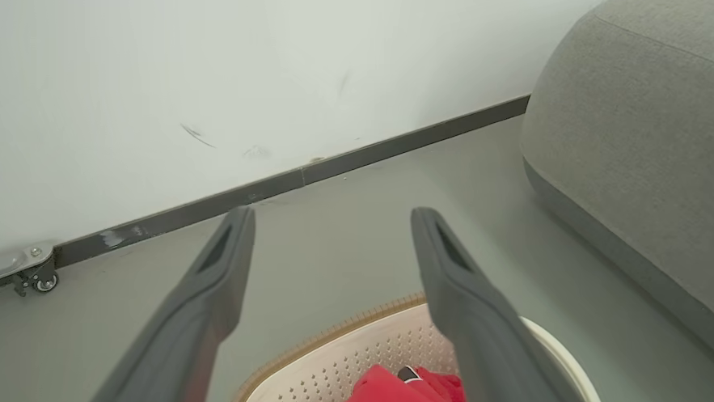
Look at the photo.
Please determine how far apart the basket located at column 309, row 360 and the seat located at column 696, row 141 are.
43.3 centimeters

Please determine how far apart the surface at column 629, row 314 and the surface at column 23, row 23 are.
87.4 centimeters

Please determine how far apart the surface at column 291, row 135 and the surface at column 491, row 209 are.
37.9 centimeters

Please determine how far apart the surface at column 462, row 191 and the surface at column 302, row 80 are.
35.4 centimeters

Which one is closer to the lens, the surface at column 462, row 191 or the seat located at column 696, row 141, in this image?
the seat located at column 696, row 141

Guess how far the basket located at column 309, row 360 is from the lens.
39.2 centimeters

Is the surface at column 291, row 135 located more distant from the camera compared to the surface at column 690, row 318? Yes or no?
yes

